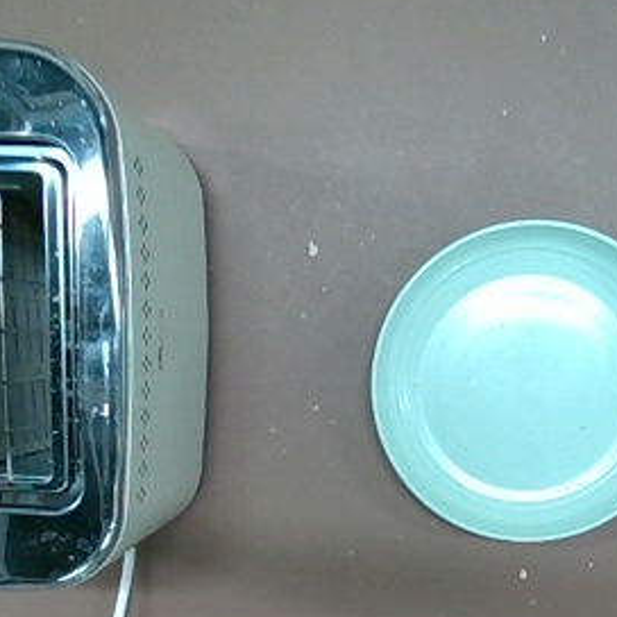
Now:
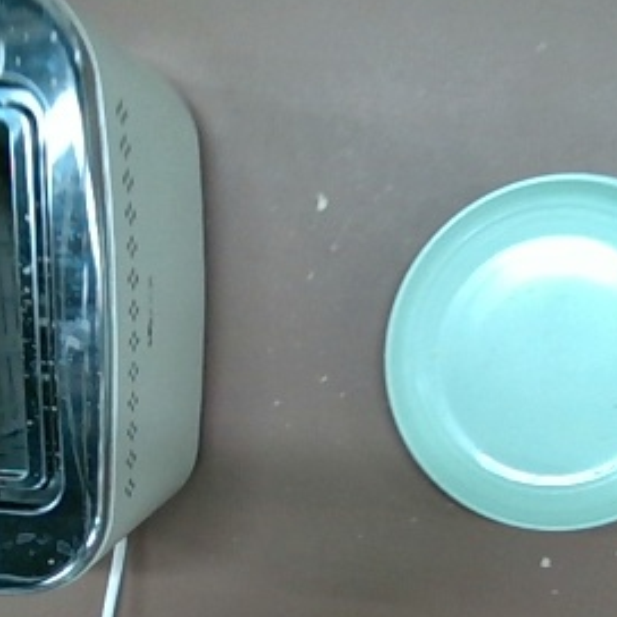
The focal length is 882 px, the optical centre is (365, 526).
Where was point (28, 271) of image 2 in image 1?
[56, 299]
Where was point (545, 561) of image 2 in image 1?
[523, 572]
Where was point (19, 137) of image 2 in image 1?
[51, 186]
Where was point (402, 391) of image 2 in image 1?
[387, 416]
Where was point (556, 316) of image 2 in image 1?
[525, 347]
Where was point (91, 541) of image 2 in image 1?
[106, 543]
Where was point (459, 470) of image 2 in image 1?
[440, 488]
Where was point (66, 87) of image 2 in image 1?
[93, 144]
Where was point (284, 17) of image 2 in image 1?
[278, 89]
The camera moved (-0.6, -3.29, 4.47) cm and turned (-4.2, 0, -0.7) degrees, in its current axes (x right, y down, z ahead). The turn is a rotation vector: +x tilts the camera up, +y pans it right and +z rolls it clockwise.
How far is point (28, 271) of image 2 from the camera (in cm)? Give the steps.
In image 1: (56, 299)
Lens distortion: small
With the camera's turn undone = (56, 299) rotated by (4.2, 0, 0.7) degrees = (52, 225)
Disparity in y = 225 − 271 = -46 px
Pixels from centre = 225 − 526 = -301 px
Depth = (focal length × move down − pixels from centre × move ahead) / disparity = (882 × (-3.29) − (-301) × 4.47) / (-46) = (-2901.78 − (-1345.47)) / (-46) = -1556.31 / (-46) = 33.8 cm
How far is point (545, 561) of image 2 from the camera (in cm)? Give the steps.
In image 1: (523, 572)
Lens distortion: small
With the camera's turn undone = (523, 572) rotated by (4.2, 0, 0.7) degrees = (523, 509)
Disparity in y = 509 − 561 = -52 px
Pixels from centre = 509 − 526 = -17 px
Depth = (focal length × move down − pixels from centre × move ahead) / disparity = (882 × (-3.29) − (-17) × 4.47) / (-52) = (-2901.78 − (-75.99)) / (-52) = -2825.79 / (-52) = 54.3 cm
